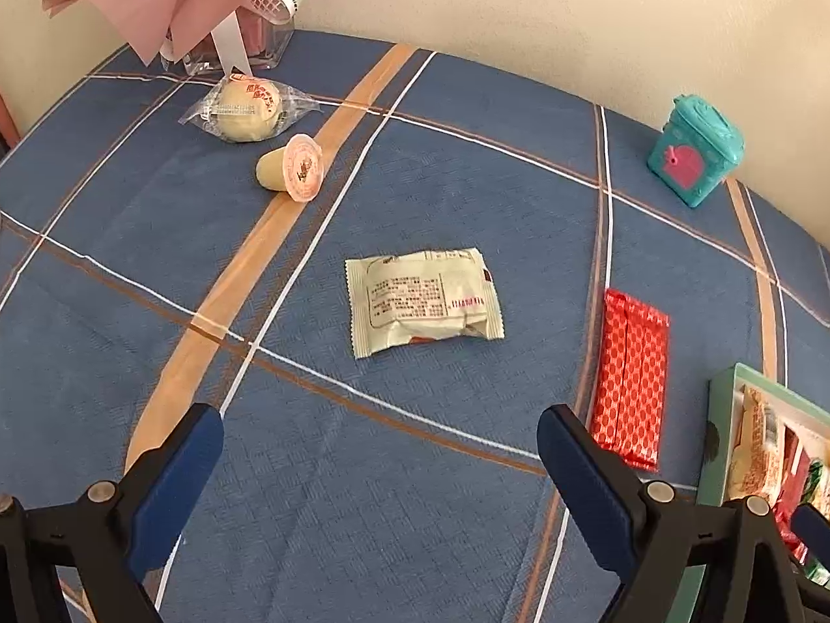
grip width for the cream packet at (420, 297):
2.1 in
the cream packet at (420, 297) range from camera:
8.8 in
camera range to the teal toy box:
10.2 in
